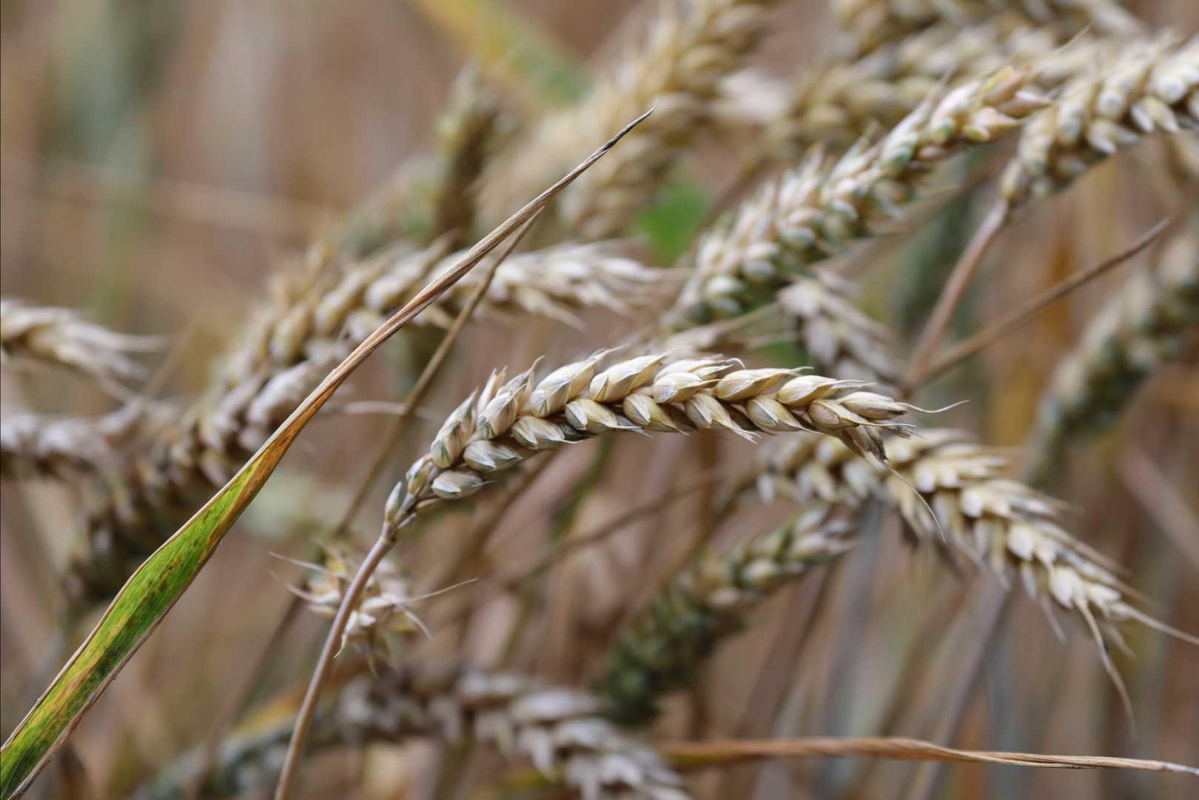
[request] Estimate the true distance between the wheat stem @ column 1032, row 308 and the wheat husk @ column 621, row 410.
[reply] 10.0cm.
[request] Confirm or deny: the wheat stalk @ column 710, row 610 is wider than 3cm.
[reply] No.
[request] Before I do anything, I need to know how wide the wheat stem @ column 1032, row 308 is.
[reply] 0.3cm.
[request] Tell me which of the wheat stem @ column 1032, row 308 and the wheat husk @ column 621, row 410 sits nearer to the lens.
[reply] The wheat husk.
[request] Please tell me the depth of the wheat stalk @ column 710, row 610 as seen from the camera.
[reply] 21.3cm.
